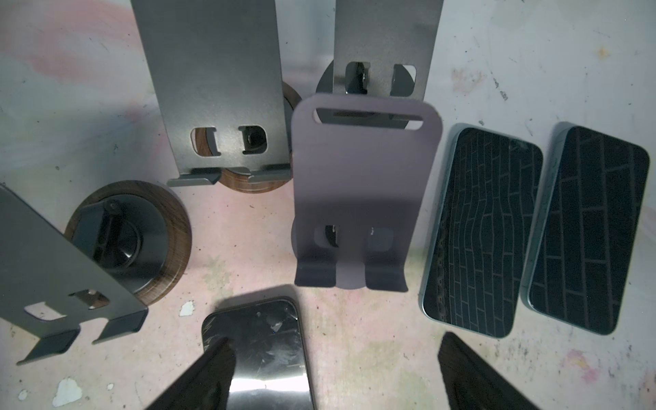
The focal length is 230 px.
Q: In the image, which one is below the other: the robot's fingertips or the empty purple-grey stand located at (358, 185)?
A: the robot's fingertips
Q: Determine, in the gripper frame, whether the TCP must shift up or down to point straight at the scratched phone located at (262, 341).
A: down
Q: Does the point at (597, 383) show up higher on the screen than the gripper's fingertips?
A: no
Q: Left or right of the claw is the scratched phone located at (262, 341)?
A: left
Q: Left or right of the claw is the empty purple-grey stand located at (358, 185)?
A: right
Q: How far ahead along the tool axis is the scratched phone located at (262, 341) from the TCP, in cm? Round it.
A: 5
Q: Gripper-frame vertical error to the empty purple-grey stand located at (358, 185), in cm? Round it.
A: up 5
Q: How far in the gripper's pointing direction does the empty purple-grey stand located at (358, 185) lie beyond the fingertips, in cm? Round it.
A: 4
